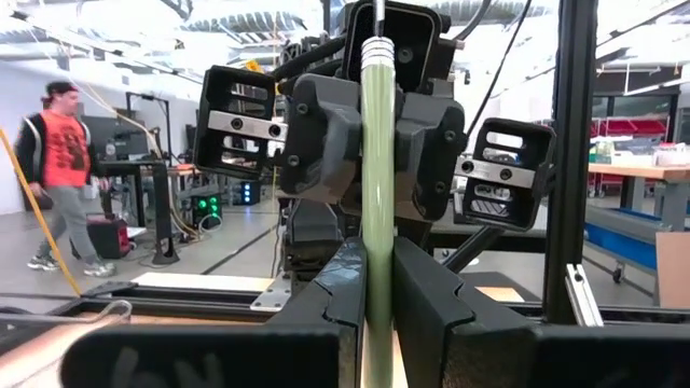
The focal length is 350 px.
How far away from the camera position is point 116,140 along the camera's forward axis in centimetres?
384.7

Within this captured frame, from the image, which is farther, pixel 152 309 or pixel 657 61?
pixel 657 61

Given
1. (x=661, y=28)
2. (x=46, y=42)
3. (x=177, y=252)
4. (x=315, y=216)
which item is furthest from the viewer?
(x=46, y=42)

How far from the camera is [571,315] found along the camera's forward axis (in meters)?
0.453

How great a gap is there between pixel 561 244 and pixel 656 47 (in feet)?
17.236

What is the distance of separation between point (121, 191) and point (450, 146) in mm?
4339

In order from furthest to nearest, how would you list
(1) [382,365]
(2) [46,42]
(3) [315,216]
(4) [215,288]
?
1. (2) [46,42]
2. (4) [215,288]
3. (3) [315,216]
4. (1) [382,365]

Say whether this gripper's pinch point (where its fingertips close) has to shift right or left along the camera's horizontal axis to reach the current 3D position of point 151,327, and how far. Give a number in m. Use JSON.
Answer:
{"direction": "left", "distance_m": 0.030}

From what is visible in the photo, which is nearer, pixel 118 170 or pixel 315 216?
pixel 315 216

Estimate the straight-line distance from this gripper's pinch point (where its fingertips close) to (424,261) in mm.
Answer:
25

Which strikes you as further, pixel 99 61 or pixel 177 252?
pixel 99 61

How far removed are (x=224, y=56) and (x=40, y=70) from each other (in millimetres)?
2612

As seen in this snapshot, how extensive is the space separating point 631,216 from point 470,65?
2886 mm

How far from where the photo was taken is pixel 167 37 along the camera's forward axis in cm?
472.3

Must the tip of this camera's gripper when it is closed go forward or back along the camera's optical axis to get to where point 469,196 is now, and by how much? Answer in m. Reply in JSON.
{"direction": "forward", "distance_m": 0.090}

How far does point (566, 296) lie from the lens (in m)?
0.455

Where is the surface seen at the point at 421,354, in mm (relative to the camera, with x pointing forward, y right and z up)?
(76, 16, -35)

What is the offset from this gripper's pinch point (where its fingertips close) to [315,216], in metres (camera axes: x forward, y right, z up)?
(0.401, -0.057, -0.009)

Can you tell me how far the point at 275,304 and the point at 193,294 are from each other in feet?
0.544

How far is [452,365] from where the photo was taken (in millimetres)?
63

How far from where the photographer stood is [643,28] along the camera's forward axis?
13.250 feet

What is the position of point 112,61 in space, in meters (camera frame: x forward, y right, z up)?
(4.811, -3.277, 1.878)

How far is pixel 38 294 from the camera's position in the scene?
250.6 cm

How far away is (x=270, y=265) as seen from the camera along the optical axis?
124.32 inches

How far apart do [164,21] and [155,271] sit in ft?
10.724

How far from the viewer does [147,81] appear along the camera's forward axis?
498.5 cm

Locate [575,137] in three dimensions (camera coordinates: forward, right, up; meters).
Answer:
(0.431, 0.283, 0.074)
